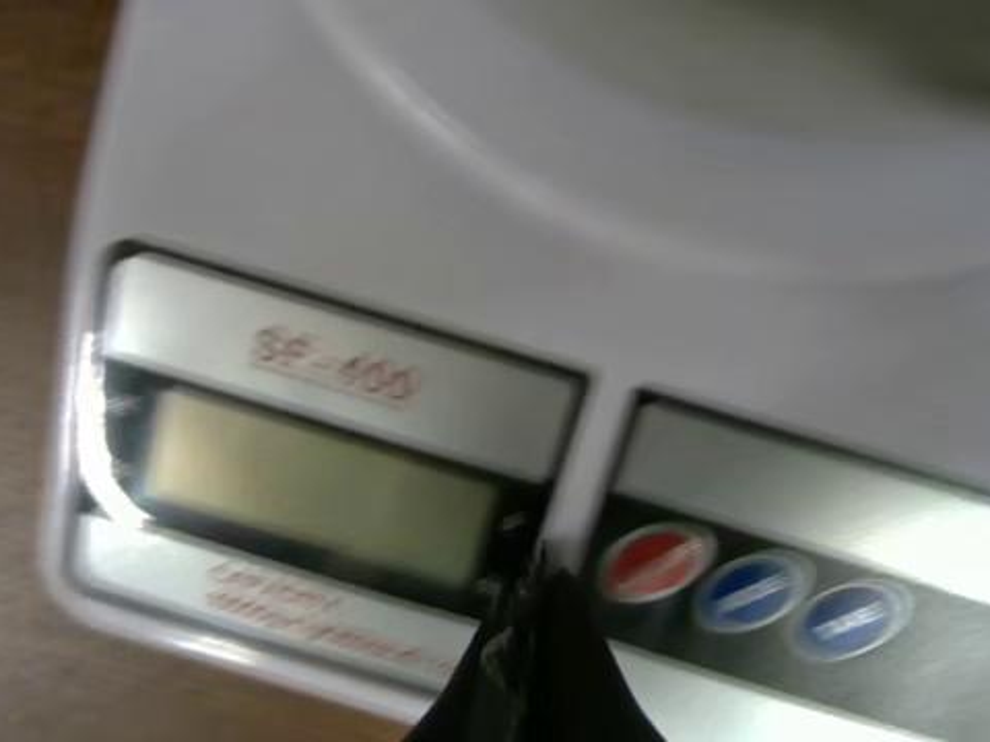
Question: Ignoring how they appear in the image, which is smaller: the display at (279,475) or the blue TARE button at (755,586)?
Answer: The blue TARE button

Question: With the display at (279,475) as the goal, is the required motion of the blue TARE button at (755,586) to the left or to the right in the image?
Answer: Left

Question: If the display at (279,475) were slid to the scale at (564,271), which way would it move in the image, down or up?
Answer: Up

Question: hey, in this photo is the scale at (564,271) on the left or right side of the display at (279,475)?
Answer: Right

Question: Assuming the blue TARE button at (755,586) stays put, should the scale at (564,271) be carried down or up in the picture to reach it?
Answer: Down

